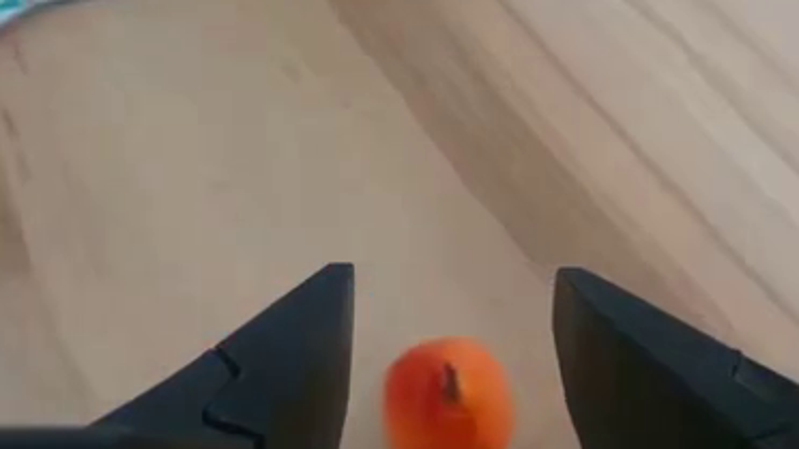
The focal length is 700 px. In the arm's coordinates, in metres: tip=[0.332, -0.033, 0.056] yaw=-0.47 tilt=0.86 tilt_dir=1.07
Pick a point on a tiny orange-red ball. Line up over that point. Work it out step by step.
Tiny orange-red ball: at (447, 411)
Going straight down, the gripper lands at: (443, 360)
Error right in the picture ≈ 0.000 m
Error up in the picture ≈ -0.010 m
Picture right, in the arm's axes = (cos(yaw), sin(yaw)) = (cos(-0.47), sin(-0.47)) = (0.892, -0.453)
Picture up, in the arm's axes = (-sin(yaw), cos(yaw)) = (0.453, 0.892)
Move = error right · picture right + error up · picture up = 0.000 · (0.892, -0.453) + (-0.010) · (0.453, 0.892) = (-0.005, -0.009) m
Goal = tip + move = (0.332, -0.033) + (-0.005, -0.009) = (0.327, -0.042) m
Length of the move = √((-0.005)² + (-0.009)²) = 0.010 m
Lined up already (within 0.02 m)? 0.010 < 0.02, so yes
